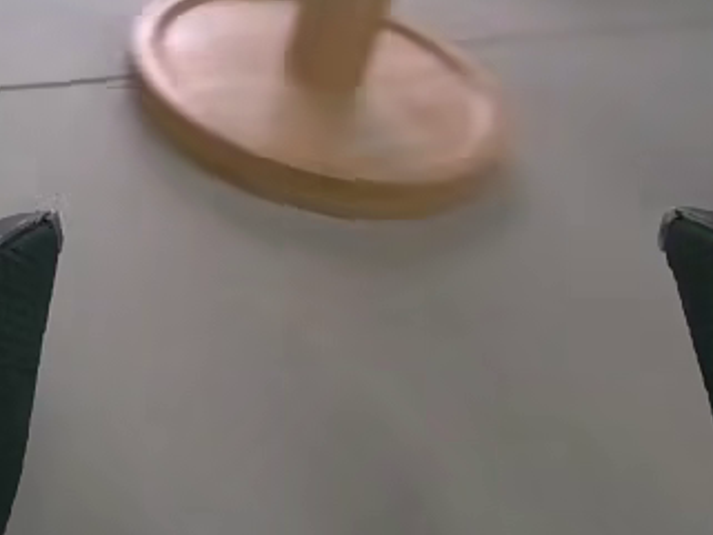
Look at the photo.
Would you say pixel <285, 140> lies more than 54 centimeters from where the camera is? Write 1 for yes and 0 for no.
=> 0
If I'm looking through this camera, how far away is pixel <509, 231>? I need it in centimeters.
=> 27
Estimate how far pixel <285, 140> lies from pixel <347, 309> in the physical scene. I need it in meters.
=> 0.06
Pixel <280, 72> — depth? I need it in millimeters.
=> 280
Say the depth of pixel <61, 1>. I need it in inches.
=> 12
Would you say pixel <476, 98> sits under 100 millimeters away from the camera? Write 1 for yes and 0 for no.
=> 0
